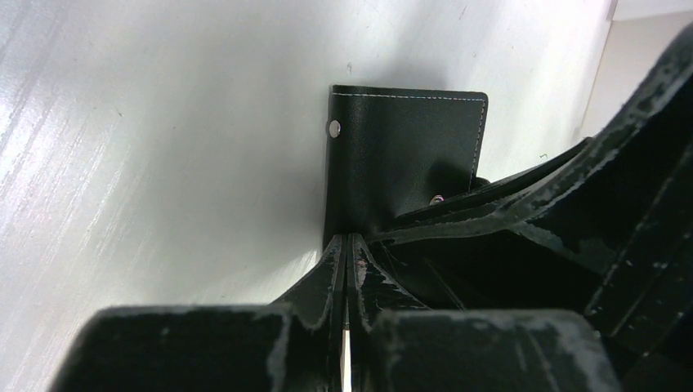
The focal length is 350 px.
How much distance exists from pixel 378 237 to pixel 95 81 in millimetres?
106

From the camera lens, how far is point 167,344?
31 millimetres

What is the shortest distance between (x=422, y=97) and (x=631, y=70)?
0.598 ft

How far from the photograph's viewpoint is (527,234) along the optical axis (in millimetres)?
83

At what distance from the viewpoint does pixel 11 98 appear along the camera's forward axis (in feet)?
0.296

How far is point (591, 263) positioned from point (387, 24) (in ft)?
0.395

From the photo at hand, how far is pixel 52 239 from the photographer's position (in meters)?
0.102

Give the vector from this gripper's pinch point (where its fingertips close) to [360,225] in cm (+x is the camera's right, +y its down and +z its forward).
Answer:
(0.6, -0.6, 0.3)

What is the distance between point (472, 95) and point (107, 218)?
161mm

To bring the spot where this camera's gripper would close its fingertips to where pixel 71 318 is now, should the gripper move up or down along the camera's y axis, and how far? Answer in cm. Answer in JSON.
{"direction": "down", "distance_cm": 1.9}

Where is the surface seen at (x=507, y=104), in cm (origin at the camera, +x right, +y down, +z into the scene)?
(9.0, -5.4, 20.4)

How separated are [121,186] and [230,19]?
64mm

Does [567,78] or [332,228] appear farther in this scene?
[567,78]

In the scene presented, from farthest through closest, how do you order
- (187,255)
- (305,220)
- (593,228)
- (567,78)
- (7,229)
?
(567,78) → (305,220) → (187,255) → (7,229) → (593,228)

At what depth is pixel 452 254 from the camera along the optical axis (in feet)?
0.351

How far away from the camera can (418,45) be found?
0.521ft

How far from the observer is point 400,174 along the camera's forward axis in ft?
0.519

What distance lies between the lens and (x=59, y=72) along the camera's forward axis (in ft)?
0.308

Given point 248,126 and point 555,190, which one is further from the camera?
point 248,126

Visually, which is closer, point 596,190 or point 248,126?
point 596,190

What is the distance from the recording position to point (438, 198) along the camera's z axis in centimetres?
17.5

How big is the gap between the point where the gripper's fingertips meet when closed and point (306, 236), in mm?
17

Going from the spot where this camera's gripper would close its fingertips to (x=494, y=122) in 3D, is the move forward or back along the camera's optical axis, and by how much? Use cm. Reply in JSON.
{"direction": "forward", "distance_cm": 5.3}

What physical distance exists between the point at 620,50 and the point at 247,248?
0.278 metres

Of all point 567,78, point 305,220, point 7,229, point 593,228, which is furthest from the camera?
point 567,78

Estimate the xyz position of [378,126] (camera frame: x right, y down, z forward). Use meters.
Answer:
(0.011, -0.029, 0.145)

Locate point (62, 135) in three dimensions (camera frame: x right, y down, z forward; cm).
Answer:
(-8.1, -1.7, 9.8)
